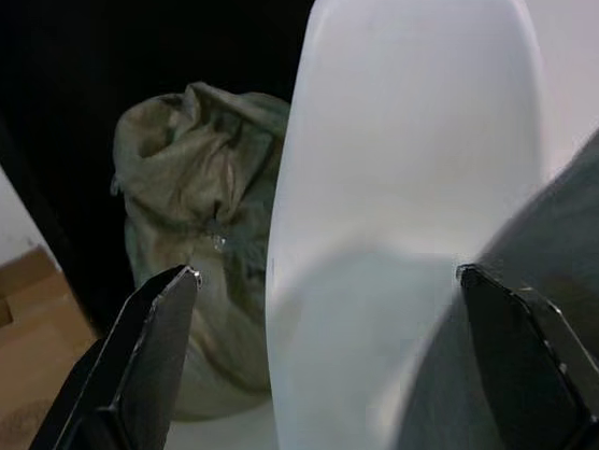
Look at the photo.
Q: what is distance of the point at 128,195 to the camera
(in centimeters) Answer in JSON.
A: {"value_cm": 56.7}
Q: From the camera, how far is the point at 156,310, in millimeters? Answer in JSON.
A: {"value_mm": 82}
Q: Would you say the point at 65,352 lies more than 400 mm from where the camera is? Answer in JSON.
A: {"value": true}
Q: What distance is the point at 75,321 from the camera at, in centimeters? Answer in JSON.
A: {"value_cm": 57.7}
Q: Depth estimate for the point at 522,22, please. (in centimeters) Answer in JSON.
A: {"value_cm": 46.5}
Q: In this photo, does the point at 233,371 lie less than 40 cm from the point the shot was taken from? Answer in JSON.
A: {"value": false}
